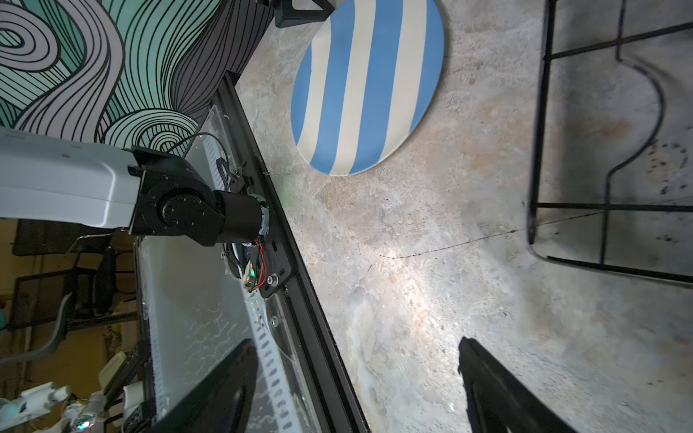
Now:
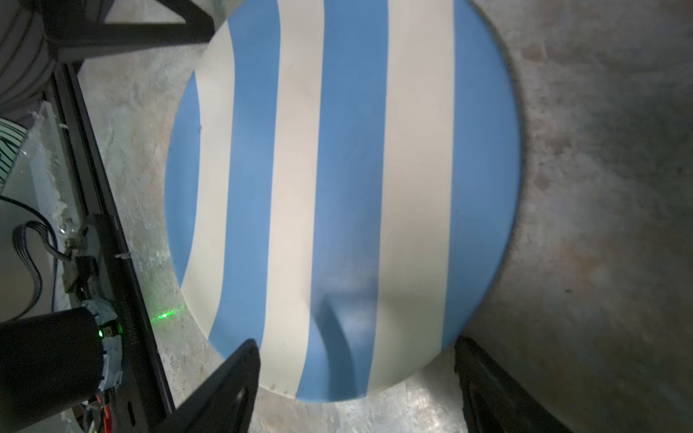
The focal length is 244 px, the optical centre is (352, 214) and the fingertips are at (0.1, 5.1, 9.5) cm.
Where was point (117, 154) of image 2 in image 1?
[261, 123]
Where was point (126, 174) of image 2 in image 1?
[267, 131]
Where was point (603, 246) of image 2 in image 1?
[495, 100]
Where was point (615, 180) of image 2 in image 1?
[499, 73]
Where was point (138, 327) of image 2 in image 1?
[275, 208]
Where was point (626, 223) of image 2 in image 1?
[503, 89]
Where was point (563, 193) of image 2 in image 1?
[480, 84]
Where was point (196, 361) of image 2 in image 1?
[309, 214]
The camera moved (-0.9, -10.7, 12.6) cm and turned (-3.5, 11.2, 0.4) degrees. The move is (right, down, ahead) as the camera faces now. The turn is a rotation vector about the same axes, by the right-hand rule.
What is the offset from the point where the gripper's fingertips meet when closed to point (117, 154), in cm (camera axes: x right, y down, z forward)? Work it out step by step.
Match in image 1: (261, 123)
Lens distortion: small
With the camera's turn undone = (261, 123) rotated by (3.5, -11.2, -0.4) degrees = (197, 96)
Parallax in x = 197 - 117 = 80 px
Pixels from centre = 197 - 352 = -155 px
Depth = (focal length × move right - pixels from centre × move ahead) / parallax = (244 × (-0.9) - (-155) × 12.6) / 80 = (-219.6 - (-1953)) / 80 = 1733.4 / 80 = 21.7 cm
Right of the camera ≈ -21.1 cm
Down from the camera ≈ -4.9 cm
Offset = (right, down, depth) - fingertips = (-21.1, -4.9, 21.7) - (0.1, 5.1, 9.5) = (-21.2, -10.0, 12.2) cm
Is that point where the fingertips would close? no
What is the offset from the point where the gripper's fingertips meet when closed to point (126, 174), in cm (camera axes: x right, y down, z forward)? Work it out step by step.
Match in image 1: (267, 131)
Lens distortion: small
With the camera's turn undone = (267, 131) rotated by (3.5, -11.2, -0.4) degrees = (205, 106)
Parallax in x = 205 - 126 = 79 px
Pixels from centre = 205 - 352 = -147 px
Depth = (focal length × move right - pixels from centre × move ahead) / parallax = (244 × (-0.9) - (-147) × 12.6) / 79 = (-219.6 - (-1852.2)) / 79 = 1632.6 / 79 = 20.7 cm
Right of the camera ≈ -19.3 cm
Down from the camera ≈ -3.2 cm
Offset = (right, down, depth) - fingertips = (-19.3, -3.2, 20.7) - (0.1, 5.1, 9.5) = (-19.4, -8.3, 11.2) cm
Is that point where the fingertips would close? no
